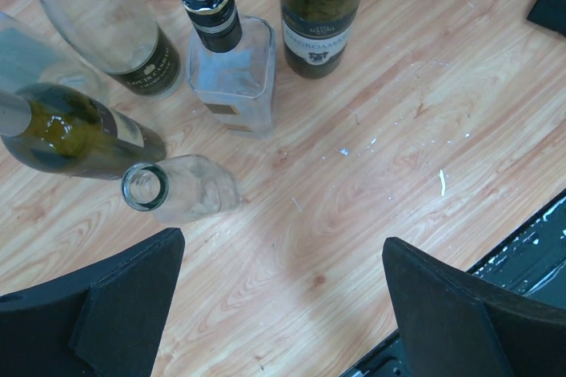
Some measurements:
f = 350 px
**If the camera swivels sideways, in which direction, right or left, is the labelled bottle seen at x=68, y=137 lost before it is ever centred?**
right

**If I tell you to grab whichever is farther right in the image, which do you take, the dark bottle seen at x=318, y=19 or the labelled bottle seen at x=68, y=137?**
the dark bottle

